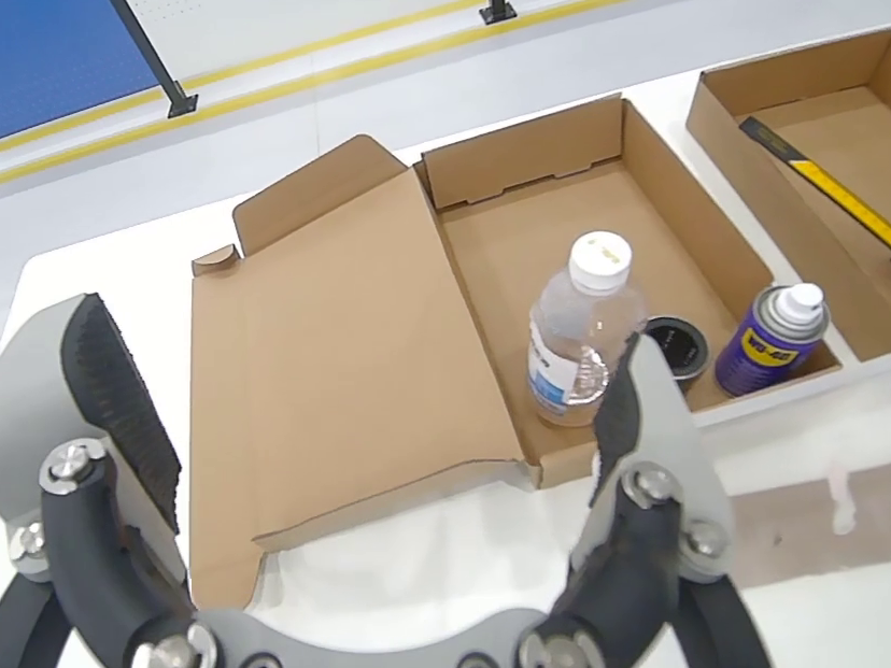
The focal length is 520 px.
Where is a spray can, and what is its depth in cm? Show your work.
Position in the image: (785, 322)
Endpoints: (744, 317), (802, 362)
Size in pixels = √((802 − 744)² + (362 − 317)²) = 73 px
Real size ≈ 4.6 cm
Distance from the camera = focal length × real size ÷ size in pixels = 520 × 4.6 ÷ 73 = 32.8 cm
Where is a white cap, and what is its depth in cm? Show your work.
Position in the image: (598, 266)
Endpoints: (600, 231), (600, 294)
Size in pixels = 294 − 231 = 63 px
Real size ≈ 3.4 cm
Distance from the camera = focal length × real size ÷ size in pixels = 520 × 3.4 ÷ 63 = 28.1 cm
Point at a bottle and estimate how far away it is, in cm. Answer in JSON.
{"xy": [583, 317], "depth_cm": 29.2}
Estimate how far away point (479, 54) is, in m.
2.116
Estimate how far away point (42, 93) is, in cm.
225.5
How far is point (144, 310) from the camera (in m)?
0.566
